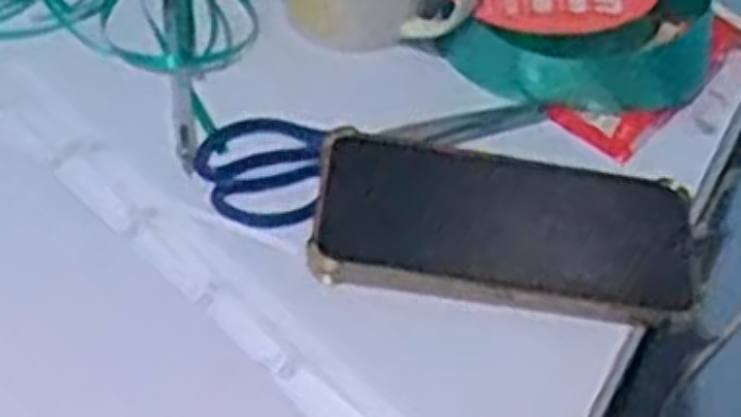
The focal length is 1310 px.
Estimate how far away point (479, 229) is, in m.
0.562
